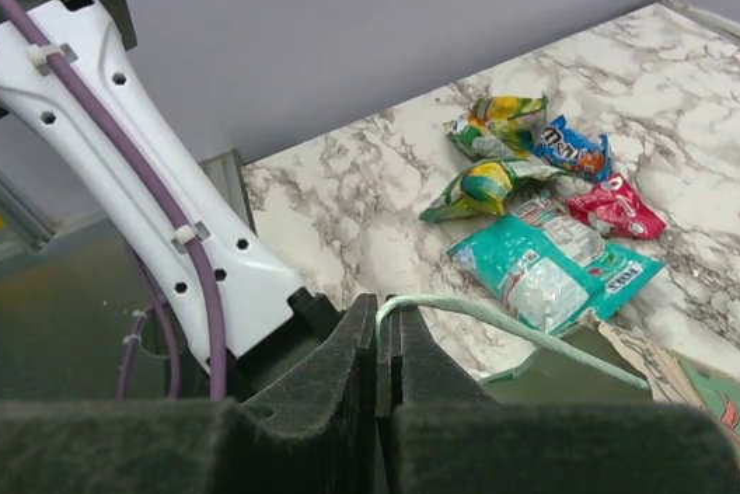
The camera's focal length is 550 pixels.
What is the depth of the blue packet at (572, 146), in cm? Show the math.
Real size: about 9.3 cm
Edges: (540, 132), (610, 163)
Apparent size = sqrt((610 - 540)^2 + (163 - 132)^2) = 77 px
Depth = focal length * real size / apparent size = 550 * 9.3 / 77 = 66.4 cm
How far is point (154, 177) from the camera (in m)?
0.243
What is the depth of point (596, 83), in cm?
76.0
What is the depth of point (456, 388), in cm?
8.3
